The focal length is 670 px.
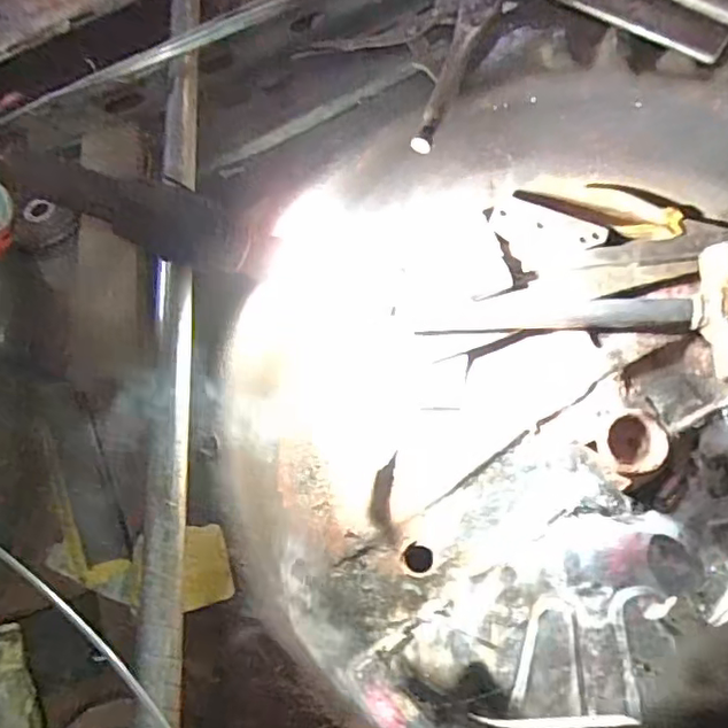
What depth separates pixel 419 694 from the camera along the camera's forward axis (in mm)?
528

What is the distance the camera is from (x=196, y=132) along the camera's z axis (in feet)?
2.014

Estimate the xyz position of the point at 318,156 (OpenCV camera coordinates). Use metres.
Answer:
(-0.041, -0.186, 0.604)

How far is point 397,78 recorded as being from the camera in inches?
25.59

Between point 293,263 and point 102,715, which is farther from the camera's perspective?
point 293,263

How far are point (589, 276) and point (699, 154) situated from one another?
0.529 ft

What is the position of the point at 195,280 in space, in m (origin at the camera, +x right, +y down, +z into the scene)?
(-0.130, -0.064, 0.519)

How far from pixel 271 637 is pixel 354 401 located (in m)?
0.254

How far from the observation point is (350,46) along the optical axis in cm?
66.7

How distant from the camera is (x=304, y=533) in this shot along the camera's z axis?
0.569 meters

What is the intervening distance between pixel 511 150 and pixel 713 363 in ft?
0.949

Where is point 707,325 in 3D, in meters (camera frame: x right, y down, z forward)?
(0.320, -0.036, 0.626)

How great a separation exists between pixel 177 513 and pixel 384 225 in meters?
0.364

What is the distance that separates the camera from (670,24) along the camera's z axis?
63.2 cm

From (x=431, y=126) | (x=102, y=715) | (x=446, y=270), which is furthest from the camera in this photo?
(x=446, y=270)

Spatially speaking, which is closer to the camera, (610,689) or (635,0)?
(610,689)

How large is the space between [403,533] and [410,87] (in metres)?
0.418

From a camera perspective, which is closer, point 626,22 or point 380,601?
point 380,601

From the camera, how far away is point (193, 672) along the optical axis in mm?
424

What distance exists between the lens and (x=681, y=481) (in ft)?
1.924

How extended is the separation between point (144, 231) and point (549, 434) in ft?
1.244

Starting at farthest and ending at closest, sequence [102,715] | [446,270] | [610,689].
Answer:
1. [446,270]
2. [610,689]
3. [102,715]

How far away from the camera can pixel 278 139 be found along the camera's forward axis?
1.998 feet
